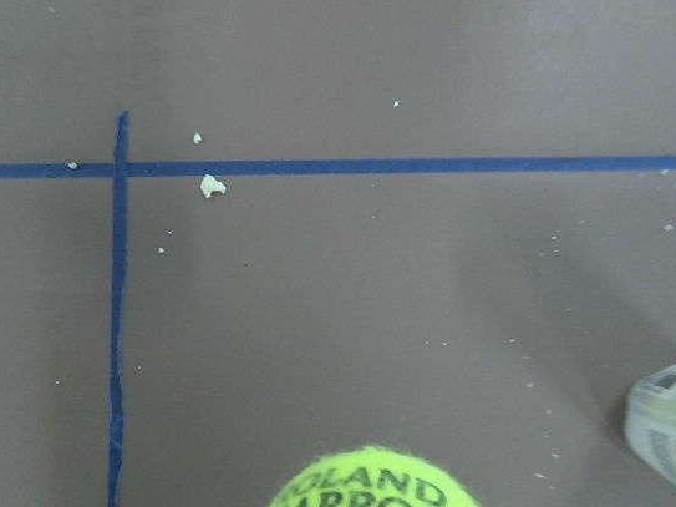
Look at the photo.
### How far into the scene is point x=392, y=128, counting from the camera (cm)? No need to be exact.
Around 40 cm.

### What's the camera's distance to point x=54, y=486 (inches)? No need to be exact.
The depth is 15 in.

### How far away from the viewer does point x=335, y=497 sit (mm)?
Maybe 131 mm.

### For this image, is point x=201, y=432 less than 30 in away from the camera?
Yes

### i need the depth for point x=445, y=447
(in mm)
I'd say 382 mm.

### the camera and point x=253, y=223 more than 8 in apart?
Yes

